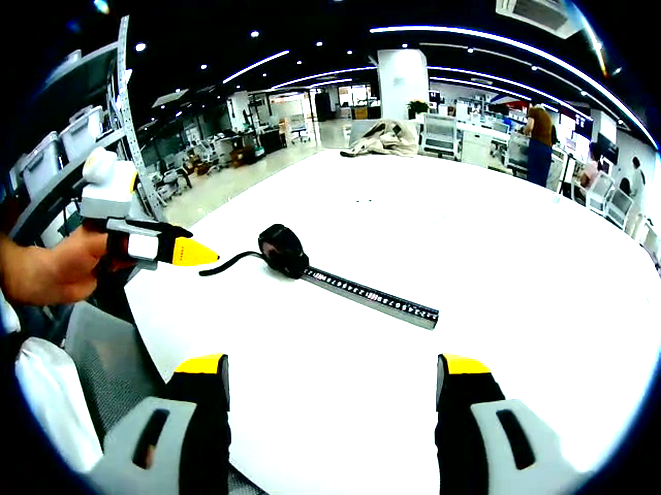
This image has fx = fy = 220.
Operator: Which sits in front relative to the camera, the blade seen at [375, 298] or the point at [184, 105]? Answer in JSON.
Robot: {"result": "blade seen at [375, 298]"}
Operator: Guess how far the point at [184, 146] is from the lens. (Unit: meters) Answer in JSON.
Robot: {"result_m": 4.38}
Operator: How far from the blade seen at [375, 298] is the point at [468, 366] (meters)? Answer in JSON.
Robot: {"result_m": 0.23}
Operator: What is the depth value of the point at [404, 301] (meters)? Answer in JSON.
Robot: {"result_m": 0.30}
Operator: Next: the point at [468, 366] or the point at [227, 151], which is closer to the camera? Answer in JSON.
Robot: {"result": "point at [468, 366]"}
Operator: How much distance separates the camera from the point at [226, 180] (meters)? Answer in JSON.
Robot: {"result_m": 3.63}
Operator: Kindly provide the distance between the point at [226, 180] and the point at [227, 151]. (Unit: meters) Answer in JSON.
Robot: {"result_m": 1.42}
